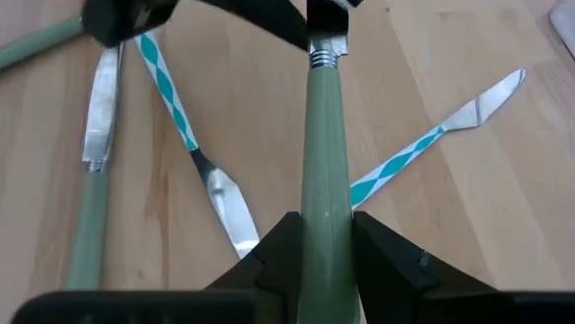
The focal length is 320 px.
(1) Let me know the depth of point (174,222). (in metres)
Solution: 0.187
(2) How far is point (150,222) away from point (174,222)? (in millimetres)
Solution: 14
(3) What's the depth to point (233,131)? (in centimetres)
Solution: 21.7
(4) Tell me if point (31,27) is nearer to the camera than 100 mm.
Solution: Nope
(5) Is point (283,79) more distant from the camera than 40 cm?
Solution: Nope
